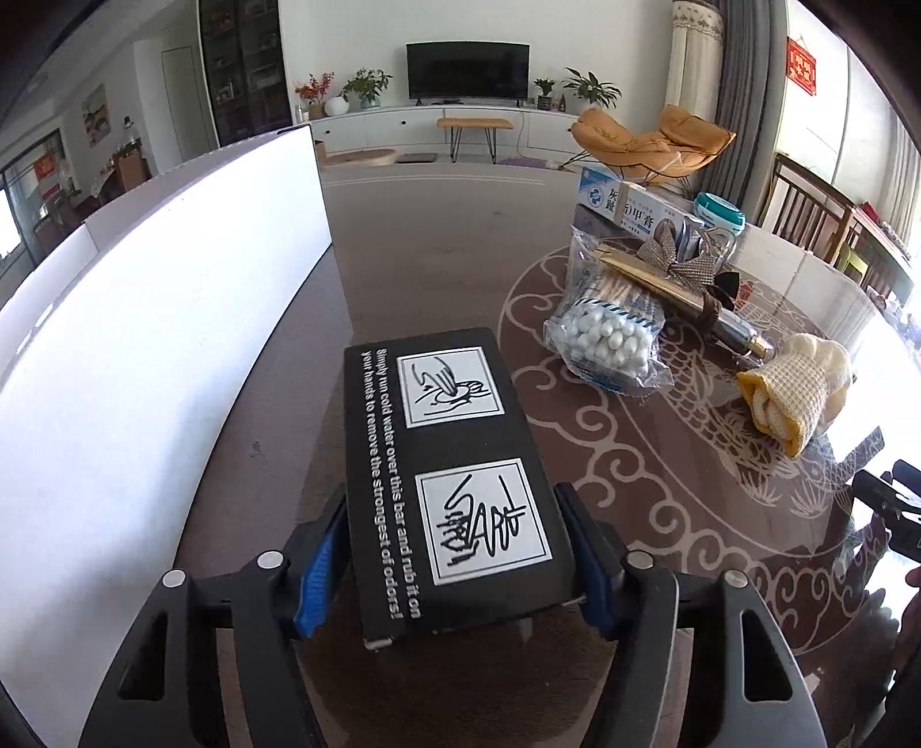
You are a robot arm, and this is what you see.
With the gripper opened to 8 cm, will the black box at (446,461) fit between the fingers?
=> Yes
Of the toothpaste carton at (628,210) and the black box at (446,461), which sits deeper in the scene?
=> The toothpaste carton
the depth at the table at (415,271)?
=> Approximately 22.0 cm
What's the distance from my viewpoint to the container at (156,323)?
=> Approximately 9.7 cm
